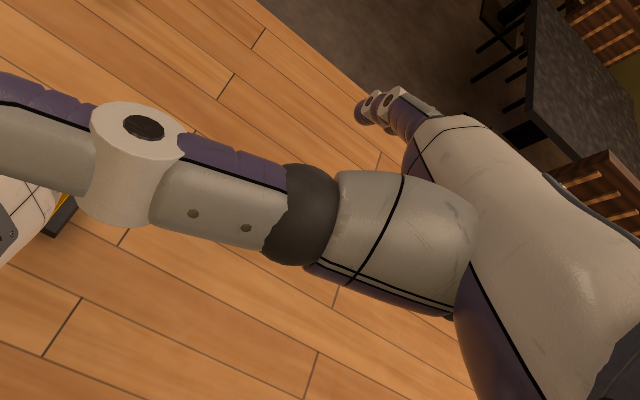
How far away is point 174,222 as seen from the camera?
7.5 cm

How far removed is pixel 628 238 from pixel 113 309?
60.3 centimetres

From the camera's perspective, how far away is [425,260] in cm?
8.4

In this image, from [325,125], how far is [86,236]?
1.682 ft

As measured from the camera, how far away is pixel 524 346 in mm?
70

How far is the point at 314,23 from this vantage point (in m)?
2.178

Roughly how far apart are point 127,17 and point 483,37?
3.209 m

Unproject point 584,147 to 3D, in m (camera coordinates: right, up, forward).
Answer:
(1.218, 0.242, 1.867)

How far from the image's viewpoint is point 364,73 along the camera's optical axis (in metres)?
2.278

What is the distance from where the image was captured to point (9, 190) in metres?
0.230

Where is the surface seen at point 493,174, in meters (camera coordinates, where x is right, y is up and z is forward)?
(0.043, 0.006, 0.100)

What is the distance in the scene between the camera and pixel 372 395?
28.96 inches

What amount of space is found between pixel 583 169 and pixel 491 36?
2.422 meters

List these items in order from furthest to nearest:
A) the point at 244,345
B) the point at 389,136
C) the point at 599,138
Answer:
the point at 599,138, the point at 389,136, the point at 244,345

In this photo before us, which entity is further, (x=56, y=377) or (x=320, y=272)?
(x=56, y=377)

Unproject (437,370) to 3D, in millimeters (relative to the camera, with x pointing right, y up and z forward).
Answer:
(243, -353, 840)

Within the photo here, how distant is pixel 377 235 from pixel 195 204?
3.6 cm

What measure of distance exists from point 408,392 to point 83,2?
0.902m

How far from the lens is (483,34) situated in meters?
3.288

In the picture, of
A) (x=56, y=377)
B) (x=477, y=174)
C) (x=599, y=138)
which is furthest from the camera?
(x=599, y=138)

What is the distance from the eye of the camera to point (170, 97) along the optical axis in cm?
70.2

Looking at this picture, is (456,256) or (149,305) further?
(149,305)

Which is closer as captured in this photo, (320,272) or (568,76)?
(320,272)
